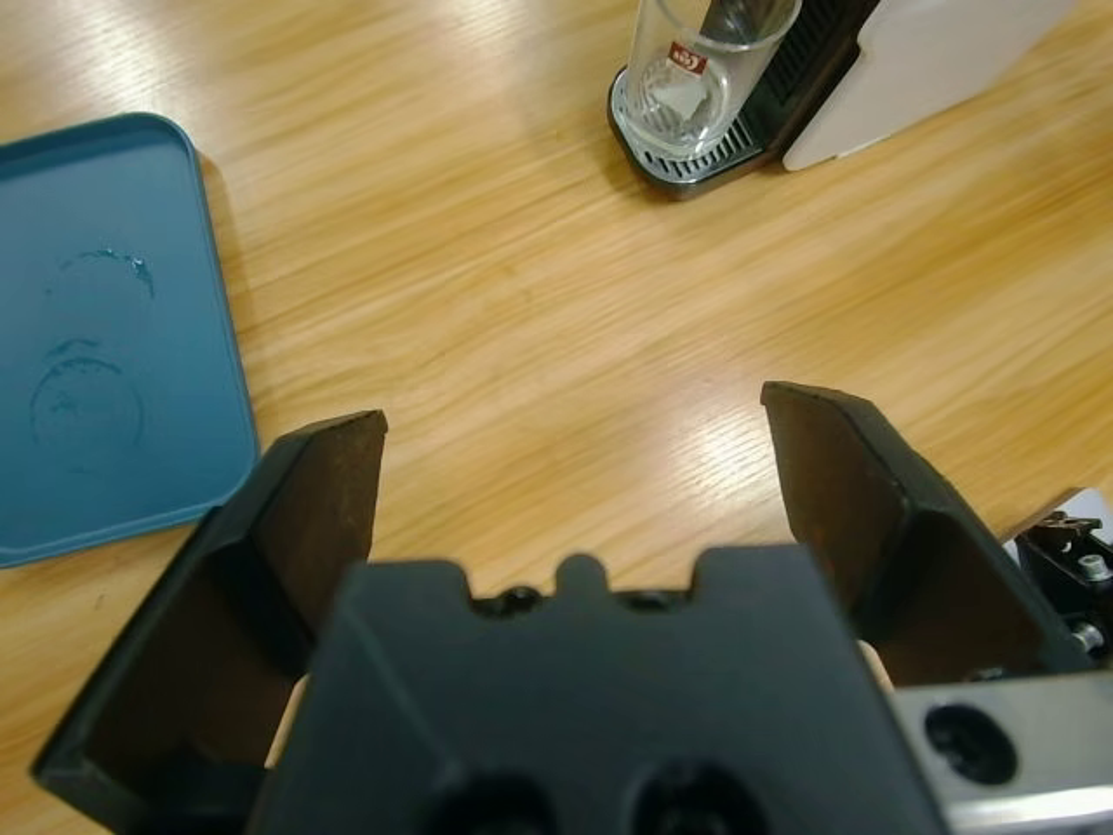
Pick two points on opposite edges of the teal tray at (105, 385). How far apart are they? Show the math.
Actual size ≈ 23.8 cm
Opposite edges: (128, 115), (128, 536)
Size in pixels = 536 - 115 = 421 px
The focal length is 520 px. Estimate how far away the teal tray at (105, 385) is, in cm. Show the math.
Depth = focal length · actual size / size in pixels = 520 · 23.8 / 421 = 29.4 cm
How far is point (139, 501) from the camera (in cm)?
27.6
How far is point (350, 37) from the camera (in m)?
0.317
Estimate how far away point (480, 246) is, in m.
0.312
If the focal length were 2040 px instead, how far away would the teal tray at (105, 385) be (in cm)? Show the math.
Depth = focal length · actual size / size in pixels = 2040 · 23.8 / 421 = 115.3 cm
